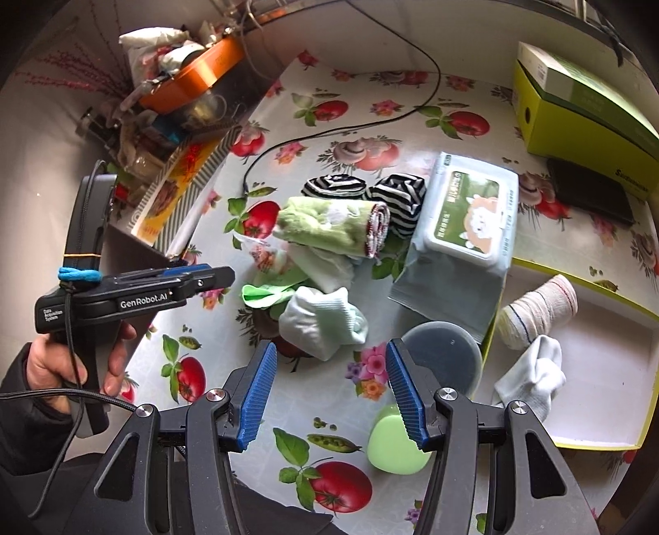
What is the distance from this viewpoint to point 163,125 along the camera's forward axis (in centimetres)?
48.1

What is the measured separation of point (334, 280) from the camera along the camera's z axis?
0.256 metres

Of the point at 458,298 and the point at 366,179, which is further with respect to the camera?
the point at 366,179

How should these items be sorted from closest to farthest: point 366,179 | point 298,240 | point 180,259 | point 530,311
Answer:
point 530,311 < point 298,240 < point 366,179 < point 180,259

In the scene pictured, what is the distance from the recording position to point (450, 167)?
8.27 inches

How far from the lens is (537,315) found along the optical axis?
0.156 m

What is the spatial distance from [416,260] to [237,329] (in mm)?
231

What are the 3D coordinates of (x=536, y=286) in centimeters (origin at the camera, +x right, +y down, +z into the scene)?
(21.3, 0.7, 19.5)

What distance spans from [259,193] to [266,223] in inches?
2.60

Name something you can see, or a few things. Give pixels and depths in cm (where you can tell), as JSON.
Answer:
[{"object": "rolled beige sock", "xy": [540, 308], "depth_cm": 15.6}, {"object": "rolled green towel", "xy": [329, 226], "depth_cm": 23.4}, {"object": "pale green sock", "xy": [321, 320], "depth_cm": 22.4}, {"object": "grey round lid", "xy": [445, 358], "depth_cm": 16.5}, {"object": "green bottle", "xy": [391, 448], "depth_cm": 15.1}, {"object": "shallow yellow-rimmed tray", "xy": [610, 447]}]

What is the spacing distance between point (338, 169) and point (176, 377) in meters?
0.392

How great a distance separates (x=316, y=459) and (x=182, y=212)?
478mm

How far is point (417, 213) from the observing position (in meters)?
0.233

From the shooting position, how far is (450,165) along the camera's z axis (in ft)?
0.692

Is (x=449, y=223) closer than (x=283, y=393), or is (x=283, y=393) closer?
(x=449, y=223)

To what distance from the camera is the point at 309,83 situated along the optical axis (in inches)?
16.24

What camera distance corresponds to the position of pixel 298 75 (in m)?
0.399

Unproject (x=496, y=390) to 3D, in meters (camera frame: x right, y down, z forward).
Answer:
(0.152, 0.100, 0.177)
